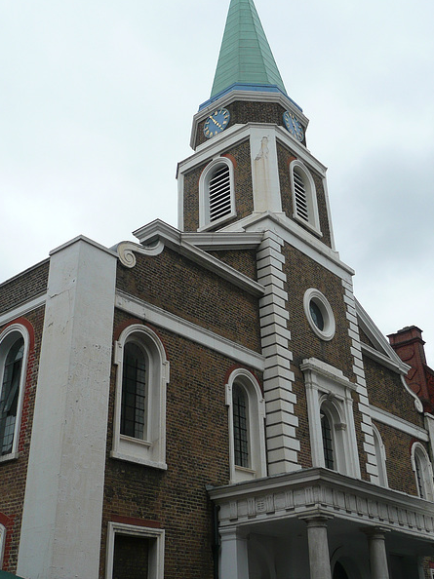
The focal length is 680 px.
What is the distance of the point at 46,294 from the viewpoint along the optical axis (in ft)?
46.4

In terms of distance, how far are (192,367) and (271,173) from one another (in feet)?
28.4

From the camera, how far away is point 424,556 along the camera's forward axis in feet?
66.9

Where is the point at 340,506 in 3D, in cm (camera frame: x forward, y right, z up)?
(1368, 250, -438)

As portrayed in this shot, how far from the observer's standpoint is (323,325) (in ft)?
69.7

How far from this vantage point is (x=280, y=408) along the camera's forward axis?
17.3 metres

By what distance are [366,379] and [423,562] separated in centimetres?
597

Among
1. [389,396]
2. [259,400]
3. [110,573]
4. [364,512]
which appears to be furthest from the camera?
[389,396]

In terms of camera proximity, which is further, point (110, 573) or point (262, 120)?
point (262, 120)

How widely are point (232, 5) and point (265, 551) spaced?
24397 mm

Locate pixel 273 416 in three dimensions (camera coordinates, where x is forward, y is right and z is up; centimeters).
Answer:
(1733, 145, -326)

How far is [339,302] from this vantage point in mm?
22254

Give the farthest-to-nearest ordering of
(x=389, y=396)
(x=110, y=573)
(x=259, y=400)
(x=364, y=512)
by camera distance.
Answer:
(x=389, y=396), (x=259, y=400), (x=364, y=512), (x=110, y=573)

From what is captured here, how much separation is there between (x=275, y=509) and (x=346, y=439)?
641 cm

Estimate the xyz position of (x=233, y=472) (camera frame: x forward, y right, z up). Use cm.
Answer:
(1584, 39, -427)

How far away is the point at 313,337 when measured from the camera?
65.5ft

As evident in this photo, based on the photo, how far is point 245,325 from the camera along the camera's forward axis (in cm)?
1812

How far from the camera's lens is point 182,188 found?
2476 cm

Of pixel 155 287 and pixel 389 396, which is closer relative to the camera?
pixel 155 287

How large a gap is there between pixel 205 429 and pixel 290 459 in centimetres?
270

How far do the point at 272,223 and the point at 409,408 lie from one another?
30.9ft

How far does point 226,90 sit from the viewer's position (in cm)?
2553
